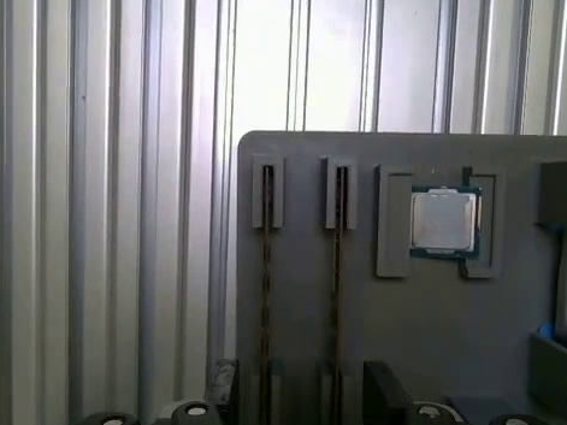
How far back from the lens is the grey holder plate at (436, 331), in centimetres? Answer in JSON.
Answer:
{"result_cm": 25.6}
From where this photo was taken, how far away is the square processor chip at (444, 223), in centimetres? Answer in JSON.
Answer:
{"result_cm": 24.5}
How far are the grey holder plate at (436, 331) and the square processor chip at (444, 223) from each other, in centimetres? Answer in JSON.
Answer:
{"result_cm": 6.0}
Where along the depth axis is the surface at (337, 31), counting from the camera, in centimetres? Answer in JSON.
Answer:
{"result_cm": 25.5}
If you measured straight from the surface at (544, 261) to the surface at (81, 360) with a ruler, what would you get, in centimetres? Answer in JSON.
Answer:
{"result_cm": 26.0}
